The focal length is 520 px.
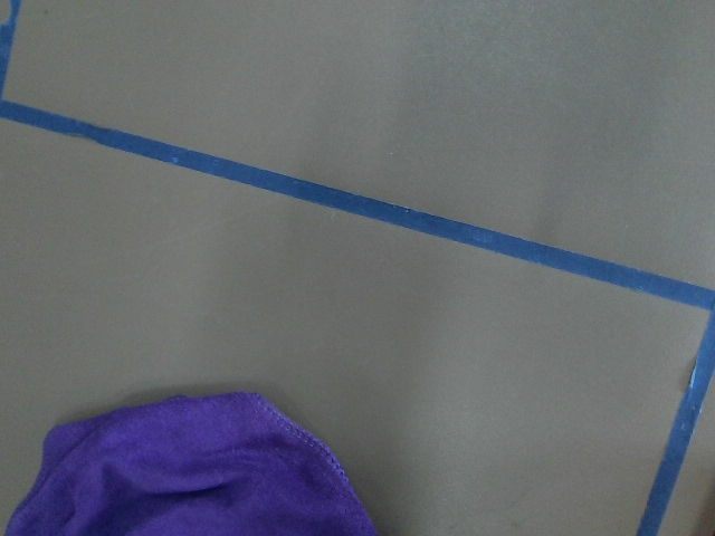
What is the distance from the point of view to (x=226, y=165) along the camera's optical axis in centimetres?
27.3

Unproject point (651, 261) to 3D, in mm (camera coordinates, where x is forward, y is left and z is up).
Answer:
(249, -141, 2)

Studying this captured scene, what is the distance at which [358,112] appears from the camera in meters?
0.26

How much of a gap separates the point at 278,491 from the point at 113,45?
25.1 cm

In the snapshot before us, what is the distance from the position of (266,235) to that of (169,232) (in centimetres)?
5.4

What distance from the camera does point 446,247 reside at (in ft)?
0.86

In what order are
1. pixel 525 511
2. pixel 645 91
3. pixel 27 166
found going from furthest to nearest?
pixel 27 166, pixel 525 511, pixel 645 91

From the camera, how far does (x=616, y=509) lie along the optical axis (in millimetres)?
259

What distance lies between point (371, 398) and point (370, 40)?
0.601 ft

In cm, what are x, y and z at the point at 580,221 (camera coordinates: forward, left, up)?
(25.2, -10.8, 2.2)

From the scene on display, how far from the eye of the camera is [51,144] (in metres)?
0.28

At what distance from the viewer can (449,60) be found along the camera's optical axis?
0.26 metres

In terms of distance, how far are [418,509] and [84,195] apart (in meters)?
0.25

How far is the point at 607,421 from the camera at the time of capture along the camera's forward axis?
25.7cm

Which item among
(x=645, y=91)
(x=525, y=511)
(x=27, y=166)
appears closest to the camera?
(x=645, y=91)

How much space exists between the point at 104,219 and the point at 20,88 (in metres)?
0.09

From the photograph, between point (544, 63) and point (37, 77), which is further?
point (37, 77)

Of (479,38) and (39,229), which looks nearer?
(479,38)

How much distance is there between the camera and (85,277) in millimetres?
287

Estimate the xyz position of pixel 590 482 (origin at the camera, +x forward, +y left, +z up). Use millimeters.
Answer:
(260, -117, -109)

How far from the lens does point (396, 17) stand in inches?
10.11

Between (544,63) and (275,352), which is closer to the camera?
(544,63)

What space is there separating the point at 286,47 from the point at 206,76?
1.78 inches
